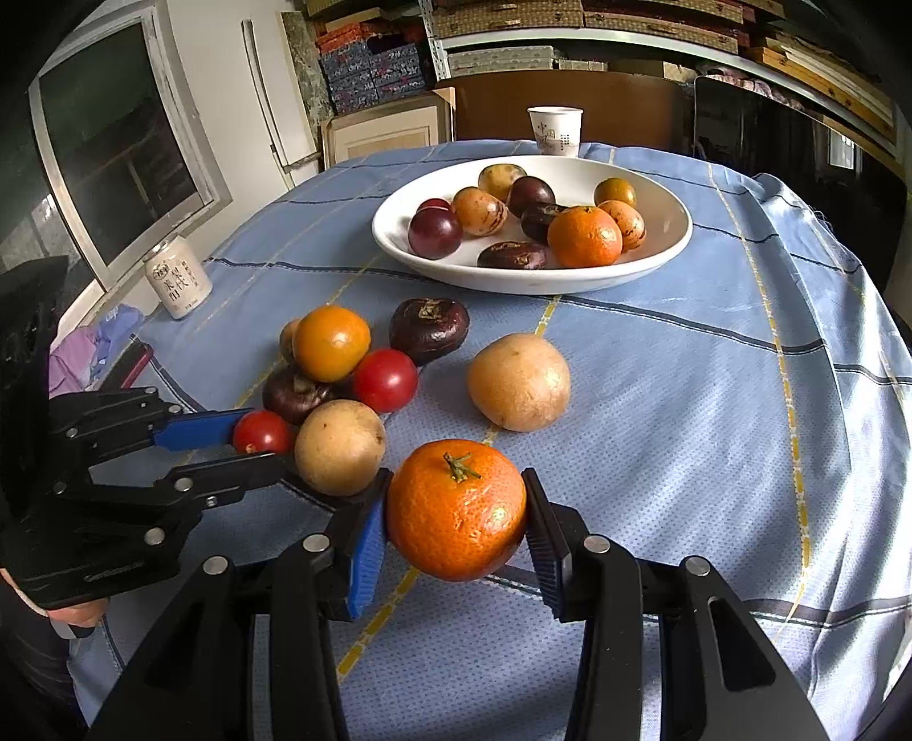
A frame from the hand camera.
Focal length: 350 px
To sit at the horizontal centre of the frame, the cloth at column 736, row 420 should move left.
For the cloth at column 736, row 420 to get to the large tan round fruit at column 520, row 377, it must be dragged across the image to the left.
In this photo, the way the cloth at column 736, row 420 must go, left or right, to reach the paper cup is left.
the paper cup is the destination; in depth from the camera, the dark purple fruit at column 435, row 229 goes farther
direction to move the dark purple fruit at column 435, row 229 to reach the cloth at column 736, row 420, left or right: right
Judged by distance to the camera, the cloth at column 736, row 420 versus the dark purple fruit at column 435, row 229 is closer.
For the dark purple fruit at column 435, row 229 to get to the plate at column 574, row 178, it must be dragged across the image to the right.
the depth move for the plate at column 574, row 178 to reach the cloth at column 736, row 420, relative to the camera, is closer
